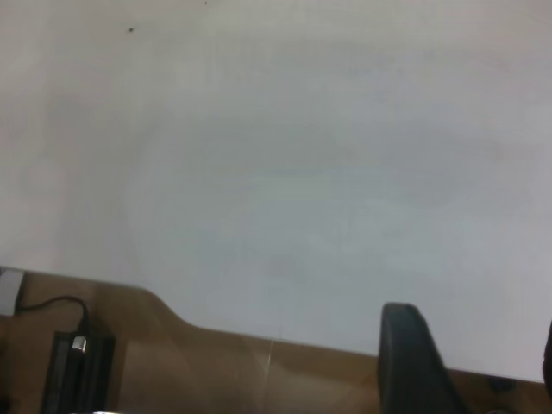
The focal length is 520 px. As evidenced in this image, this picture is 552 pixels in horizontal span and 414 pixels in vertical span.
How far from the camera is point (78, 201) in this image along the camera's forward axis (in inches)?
18.42

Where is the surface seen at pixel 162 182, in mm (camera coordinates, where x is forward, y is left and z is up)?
(465, 96, 26)

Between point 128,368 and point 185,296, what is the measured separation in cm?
98.5

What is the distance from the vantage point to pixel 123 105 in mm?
491

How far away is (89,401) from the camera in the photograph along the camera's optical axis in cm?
126.1

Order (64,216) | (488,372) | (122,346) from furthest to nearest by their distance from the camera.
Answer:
(122,346) → (64,216) → (488,372)

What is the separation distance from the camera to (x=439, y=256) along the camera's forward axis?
422 millimetres

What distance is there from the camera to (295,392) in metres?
1.257

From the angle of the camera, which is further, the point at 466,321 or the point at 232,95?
the point at 232,95

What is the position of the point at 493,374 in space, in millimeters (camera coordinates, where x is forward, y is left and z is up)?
(396, -166, -122)

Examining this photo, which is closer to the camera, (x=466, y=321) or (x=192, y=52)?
(x=466, y=321)

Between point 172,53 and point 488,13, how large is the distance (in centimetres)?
29.2

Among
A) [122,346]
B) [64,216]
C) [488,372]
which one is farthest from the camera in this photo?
[122,346]

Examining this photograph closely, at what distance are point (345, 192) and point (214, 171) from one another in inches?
4.58

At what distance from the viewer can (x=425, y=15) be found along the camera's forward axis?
484 millimetres

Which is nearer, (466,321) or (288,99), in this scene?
(466,321)

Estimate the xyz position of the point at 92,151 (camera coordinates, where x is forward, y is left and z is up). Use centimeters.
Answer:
(48.1, 16.3, 5.5)

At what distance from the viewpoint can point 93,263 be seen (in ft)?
1.477

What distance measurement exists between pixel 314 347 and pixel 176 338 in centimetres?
97.0

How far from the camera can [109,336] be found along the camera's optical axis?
133.3 centimetres

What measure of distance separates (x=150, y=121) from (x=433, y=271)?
11.04 inches

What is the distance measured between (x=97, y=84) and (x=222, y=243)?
0.660ft

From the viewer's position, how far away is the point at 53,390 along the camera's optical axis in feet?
4.139
